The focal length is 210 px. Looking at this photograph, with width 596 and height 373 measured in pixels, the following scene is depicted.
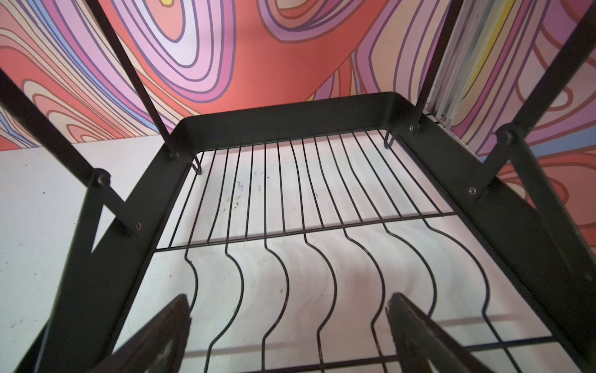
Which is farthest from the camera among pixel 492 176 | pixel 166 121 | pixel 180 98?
pixel 166 121

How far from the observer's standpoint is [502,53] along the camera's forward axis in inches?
11.07

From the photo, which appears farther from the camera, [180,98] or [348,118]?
[180,98]

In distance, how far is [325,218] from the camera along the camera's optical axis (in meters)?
0.201

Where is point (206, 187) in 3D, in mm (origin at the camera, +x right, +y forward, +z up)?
(-104, 265, -2)

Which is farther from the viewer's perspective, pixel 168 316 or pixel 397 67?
pixel 397 67

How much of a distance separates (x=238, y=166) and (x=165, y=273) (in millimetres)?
145

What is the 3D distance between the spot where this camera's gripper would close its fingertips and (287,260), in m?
0.086

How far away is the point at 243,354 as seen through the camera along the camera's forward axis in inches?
5.54

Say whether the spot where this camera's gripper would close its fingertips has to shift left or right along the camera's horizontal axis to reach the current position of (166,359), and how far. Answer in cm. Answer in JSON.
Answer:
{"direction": "left", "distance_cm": 4.3}

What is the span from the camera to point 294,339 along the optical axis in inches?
5.61

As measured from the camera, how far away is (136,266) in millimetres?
169

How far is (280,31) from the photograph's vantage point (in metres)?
0.334

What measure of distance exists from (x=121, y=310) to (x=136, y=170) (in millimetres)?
238

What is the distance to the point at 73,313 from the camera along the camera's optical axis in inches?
4.63

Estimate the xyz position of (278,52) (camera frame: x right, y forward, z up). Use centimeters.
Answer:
(-1.6, 35.1, 20.9)

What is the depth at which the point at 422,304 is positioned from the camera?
15.0cm

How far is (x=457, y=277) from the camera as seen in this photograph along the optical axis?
15.7 cm

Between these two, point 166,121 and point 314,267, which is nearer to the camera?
point 314,267

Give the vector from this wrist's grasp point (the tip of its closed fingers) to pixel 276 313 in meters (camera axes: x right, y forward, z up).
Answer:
(-0.014, 0.061, -0.037)

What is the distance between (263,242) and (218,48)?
0.321m

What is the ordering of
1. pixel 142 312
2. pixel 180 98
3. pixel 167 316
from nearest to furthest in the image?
pixel 167 316 → pixel 142 312 → pixel 180 98

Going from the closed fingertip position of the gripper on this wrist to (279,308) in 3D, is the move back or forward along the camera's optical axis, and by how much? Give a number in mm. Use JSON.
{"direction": "forward", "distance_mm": 62}

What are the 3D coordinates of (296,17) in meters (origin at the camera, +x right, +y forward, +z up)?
(0.014, 0.322, 0.244)

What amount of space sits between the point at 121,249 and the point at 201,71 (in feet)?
1.043

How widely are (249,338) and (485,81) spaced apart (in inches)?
17.17

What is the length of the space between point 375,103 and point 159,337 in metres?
0.291
